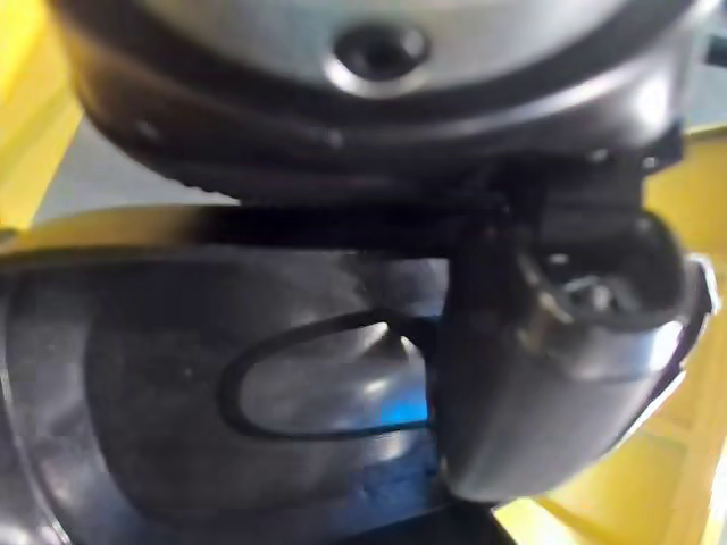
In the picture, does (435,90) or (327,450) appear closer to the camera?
(435,90)

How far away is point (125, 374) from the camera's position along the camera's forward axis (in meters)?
0.078

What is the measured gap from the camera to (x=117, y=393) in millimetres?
79

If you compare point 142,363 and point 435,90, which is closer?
point 435,90

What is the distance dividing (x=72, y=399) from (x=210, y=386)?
0.029 metres

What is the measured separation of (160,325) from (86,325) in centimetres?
1.4

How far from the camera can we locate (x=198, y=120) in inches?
1.65

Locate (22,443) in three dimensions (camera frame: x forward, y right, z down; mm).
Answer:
(72, -77, 33)

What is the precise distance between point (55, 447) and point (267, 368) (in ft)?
0.162

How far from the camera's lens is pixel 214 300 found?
0.237 feet

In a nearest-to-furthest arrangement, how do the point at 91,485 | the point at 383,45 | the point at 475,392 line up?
the point at 383,45 < the point at 475,392 < the point at 91,485

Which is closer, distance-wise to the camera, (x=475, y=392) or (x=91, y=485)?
(x=475, y=392)

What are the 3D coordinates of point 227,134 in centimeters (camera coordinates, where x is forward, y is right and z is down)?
(4.3, -1.9, -2.0)

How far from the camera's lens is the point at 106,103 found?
1.72 inches

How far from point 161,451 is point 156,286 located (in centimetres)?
4.6

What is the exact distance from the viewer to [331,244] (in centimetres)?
6.2

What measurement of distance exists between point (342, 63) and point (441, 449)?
2.66 inches

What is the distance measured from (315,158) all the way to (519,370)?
4.2cm

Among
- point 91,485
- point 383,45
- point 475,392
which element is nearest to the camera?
point 383,45

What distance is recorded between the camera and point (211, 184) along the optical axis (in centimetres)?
5.4

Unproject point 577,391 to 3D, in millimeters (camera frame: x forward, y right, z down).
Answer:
(45, 26, 13)

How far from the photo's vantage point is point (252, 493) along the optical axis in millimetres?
94

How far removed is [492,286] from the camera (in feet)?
0.159
